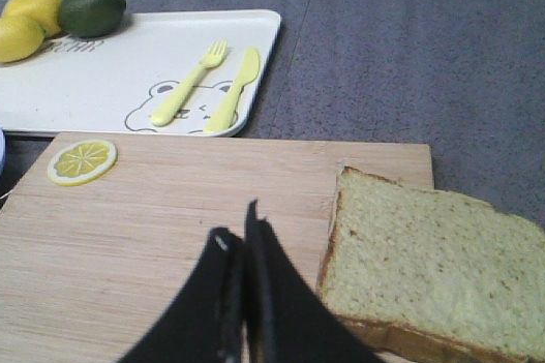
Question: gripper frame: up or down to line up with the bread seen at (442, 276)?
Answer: The gripper should go down.

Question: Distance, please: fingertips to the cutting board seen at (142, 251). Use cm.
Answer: Something like 25.0 cm.

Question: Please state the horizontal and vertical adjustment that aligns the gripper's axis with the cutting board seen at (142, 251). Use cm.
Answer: Shift 6.7 cm left and 13.4 cm down.

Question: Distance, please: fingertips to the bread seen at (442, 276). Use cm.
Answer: Something like 20.9 cm.

